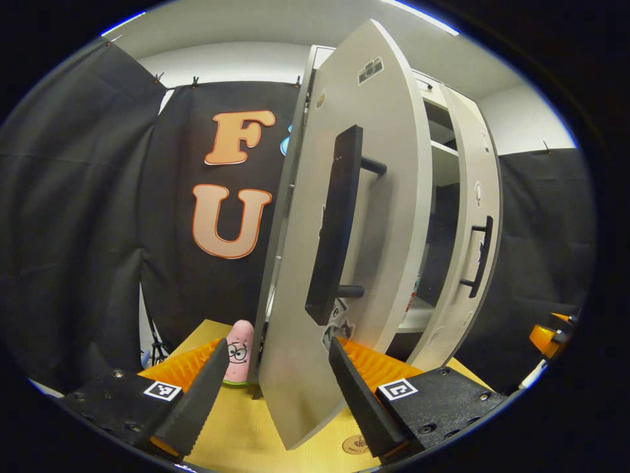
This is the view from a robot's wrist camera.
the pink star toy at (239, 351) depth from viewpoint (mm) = 451
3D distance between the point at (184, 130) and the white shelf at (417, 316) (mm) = 1178
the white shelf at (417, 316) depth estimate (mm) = 455
